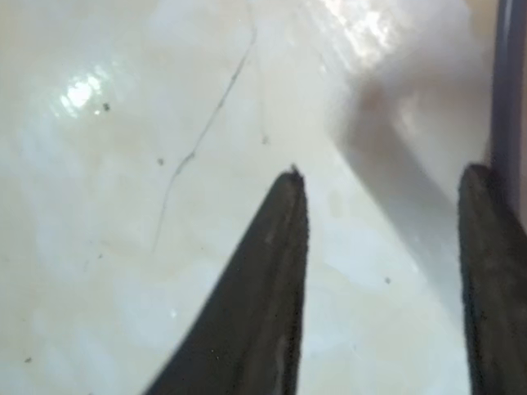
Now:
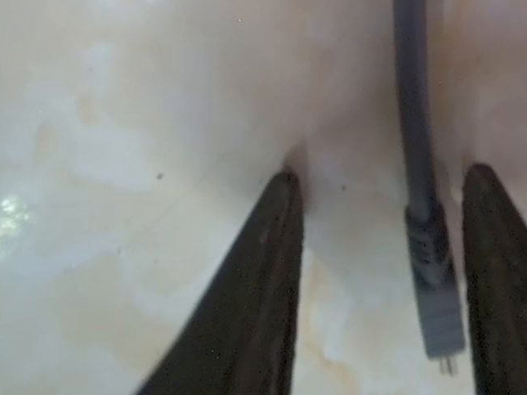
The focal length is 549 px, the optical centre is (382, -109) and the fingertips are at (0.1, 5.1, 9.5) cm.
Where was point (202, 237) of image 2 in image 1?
[419, 352]
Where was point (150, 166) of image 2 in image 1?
[380, 268]
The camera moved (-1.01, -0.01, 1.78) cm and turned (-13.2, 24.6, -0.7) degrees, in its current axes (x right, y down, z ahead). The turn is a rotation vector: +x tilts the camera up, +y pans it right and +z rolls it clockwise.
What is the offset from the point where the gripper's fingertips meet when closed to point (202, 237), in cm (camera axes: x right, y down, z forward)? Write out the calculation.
Match in image 1: (419, 352)
Lens distortion: small, but non-square pixels can throw off triangulation
Depth ≈ 9.6 cm
Right of the camera ≈ -3.1 cm
Down from the camera ≈ 5.6 cm
Offset = (right, down, depth) − fingertips = (-3.1, 5.6, 9.6) − (0.1, 5.1, 9.5) = (-3.2, 0.5, 0.1) cm
Between the fingers? maybe
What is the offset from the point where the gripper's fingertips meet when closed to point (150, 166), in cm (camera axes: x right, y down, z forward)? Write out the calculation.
Match in image 1: (380, 268)
Lens distortion: small, but non-square pixels can throw off triangulation
Depth ≈ 9.0 cm
Right of the camera ≈ -3.8 cm
Down from the camera ≈ 4.2 cm
Offset = (right, down, depth) − fingertips = (-3.8, 4.2, 9.0) − (0.1, 5.1, 9.5) = (-3.9, -0.9, -0.5) cm
Between the fingers? maybe
